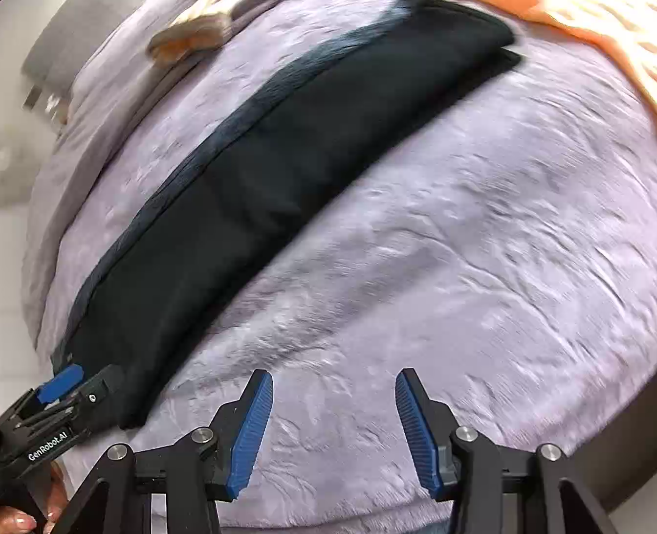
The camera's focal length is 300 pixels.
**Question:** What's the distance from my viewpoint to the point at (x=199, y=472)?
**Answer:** 56 millimetres

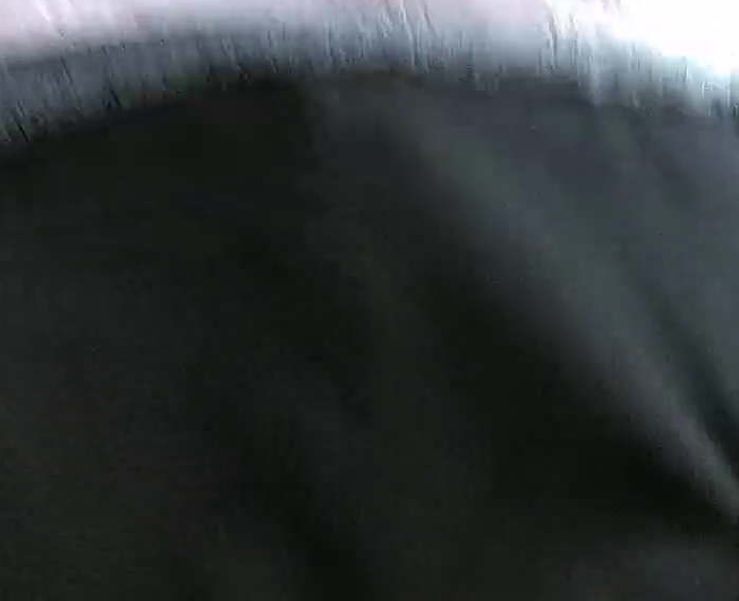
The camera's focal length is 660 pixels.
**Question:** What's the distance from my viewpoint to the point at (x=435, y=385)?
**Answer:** 147 millimetres

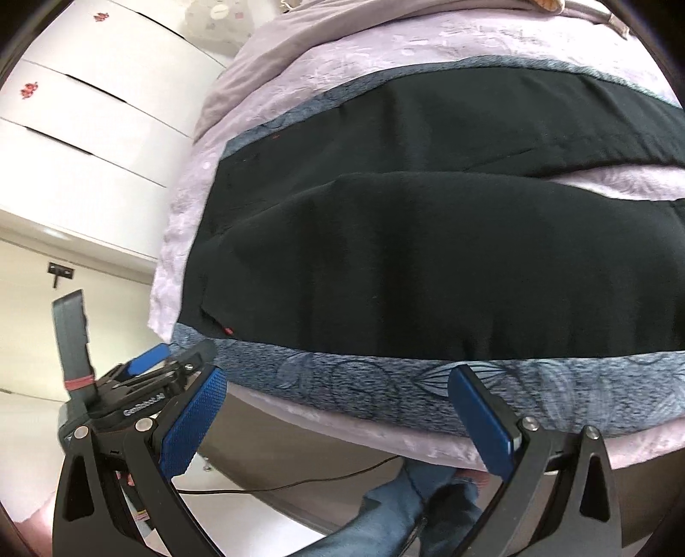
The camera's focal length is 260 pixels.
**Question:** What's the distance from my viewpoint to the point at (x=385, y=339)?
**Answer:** 138 millimetres

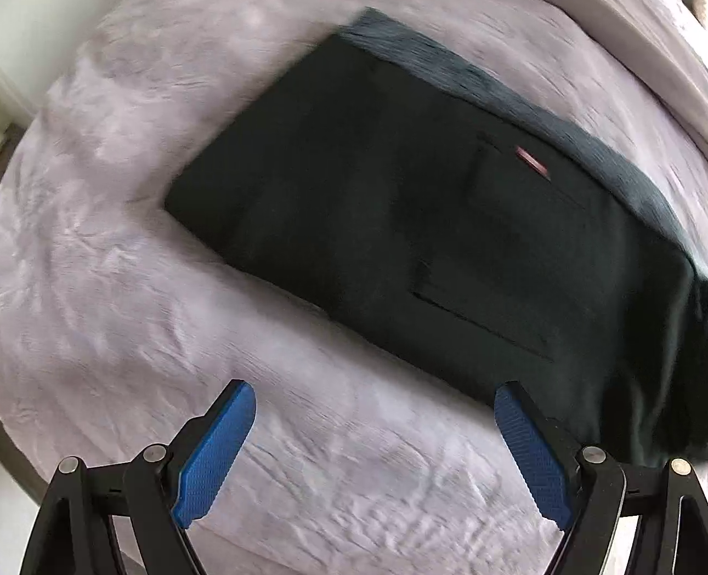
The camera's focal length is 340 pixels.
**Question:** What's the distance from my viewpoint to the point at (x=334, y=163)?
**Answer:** 170 millimetres

